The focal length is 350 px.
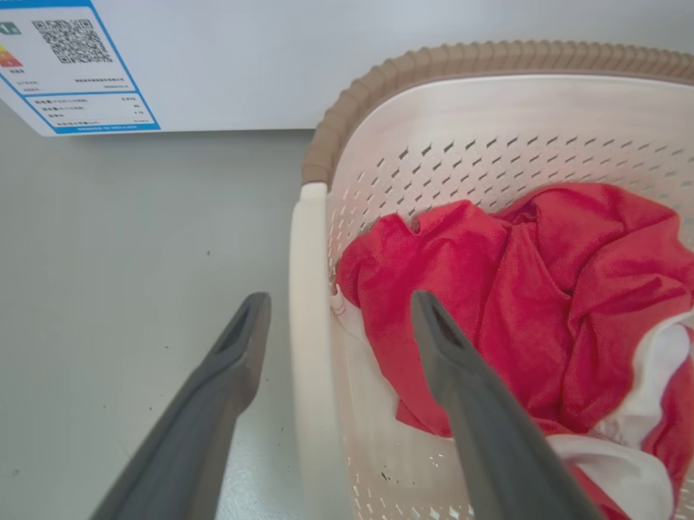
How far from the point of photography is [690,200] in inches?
8.01

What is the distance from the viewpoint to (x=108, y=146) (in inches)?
11.55

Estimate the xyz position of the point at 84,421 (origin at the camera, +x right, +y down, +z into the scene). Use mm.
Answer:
(-189, 116, 245)

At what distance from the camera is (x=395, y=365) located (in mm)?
211

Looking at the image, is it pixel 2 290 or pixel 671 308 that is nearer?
pixel 671 308

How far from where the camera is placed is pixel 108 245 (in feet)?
0.91

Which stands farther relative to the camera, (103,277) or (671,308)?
(103,277)

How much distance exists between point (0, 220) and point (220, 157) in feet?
0.61

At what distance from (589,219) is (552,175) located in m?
0.04

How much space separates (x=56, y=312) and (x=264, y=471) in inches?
7.77

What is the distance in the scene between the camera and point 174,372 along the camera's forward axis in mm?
256

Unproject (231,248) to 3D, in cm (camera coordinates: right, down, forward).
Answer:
(-9.0, -0.9, 27.7)

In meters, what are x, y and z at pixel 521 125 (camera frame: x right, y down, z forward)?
(0.091, -0.071, 0.187)

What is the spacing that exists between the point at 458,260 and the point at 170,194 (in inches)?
8.95

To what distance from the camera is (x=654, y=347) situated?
173 mm

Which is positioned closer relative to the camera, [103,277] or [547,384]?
[547,384]

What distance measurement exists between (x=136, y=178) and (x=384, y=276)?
0.22m

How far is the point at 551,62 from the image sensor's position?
0.520 ft

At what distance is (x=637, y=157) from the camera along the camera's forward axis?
20.3 cm

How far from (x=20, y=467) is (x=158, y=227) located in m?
0.20

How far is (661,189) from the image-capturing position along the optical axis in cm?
21.1
